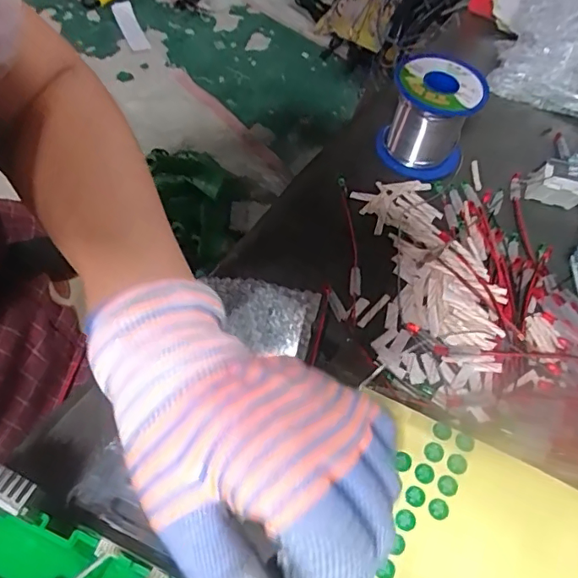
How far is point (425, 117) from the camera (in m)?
0.351
